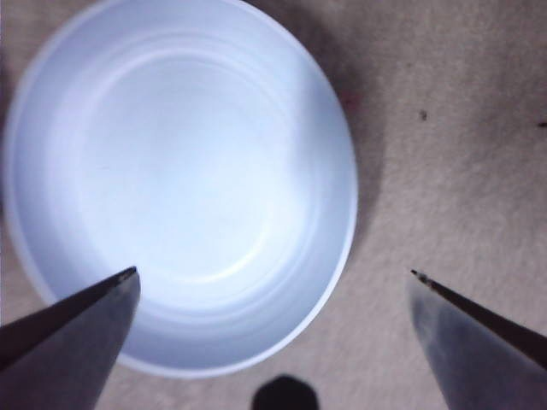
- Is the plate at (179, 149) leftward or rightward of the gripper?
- left
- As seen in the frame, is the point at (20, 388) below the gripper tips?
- yes
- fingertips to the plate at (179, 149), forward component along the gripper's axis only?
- 11.5 centimeters
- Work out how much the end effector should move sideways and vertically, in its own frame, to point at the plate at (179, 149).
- 5.9 centimeters to the left, 2.1 centimeters up
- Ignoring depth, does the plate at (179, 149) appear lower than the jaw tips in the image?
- no
